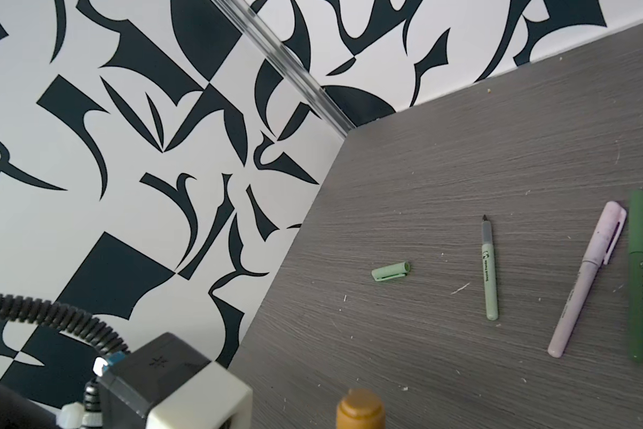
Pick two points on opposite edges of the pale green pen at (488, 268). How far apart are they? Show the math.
Physical span ≈ 11.7 cm
Opposite edges: (486, 216), (492, 321)
Span in the image = √((492 − 486)² + (321 − 216)²) = 105 px
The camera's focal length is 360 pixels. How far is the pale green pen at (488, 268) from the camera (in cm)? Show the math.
Depth = focal length × physical span ÷ span in the image = 360 × 11.7 ÷ 105 = 40.1 cm
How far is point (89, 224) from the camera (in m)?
0.61
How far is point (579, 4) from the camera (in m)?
0.45
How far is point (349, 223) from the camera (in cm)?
63.1
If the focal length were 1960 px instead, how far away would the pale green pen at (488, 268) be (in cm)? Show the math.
Depth = focal length × physical span ÷ span in the image = 1960 × 11.7 ÷ 105 = 218.4 cm
